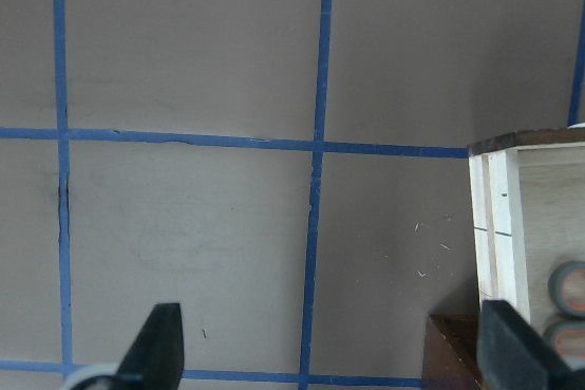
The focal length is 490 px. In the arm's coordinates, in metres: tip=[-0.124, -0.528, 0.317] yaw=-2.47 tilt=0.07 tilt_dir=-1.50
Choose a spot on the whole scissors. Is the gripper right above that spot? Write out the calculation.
Whole scissors: pixel (584, 290)
Where the gripper would land: (302, 177)
Gap right in the picture ≈ 0.207 m
Gap up in the picture ≈ -0.072 m
Picture right, in the arm's axes = (cos(yaw), sin(yaw)) = (cos(-2.47), sin(-2.47)) = (-0.783, -0.622)
Picture up, in the arm's axes = (-sin(yaw), cos(yaw)) = (0.622, -0.783)
Move = gap right · picture right + gap up · picture up = 0.207 · (-0.783, -0.622) + (-0.072) · (0.622, -0.783) = (-0.207, -0.072) m
Goal = tip + move = (-0.124, -0.528) + (-0.207, -0.072) = (-0.331, -0.600) m
Distance to move = √((-0.207)² + (-0.072)²) = 0.219 m
Lined up (within 0.02 m)? 0.219 ≥ 0.02, so no
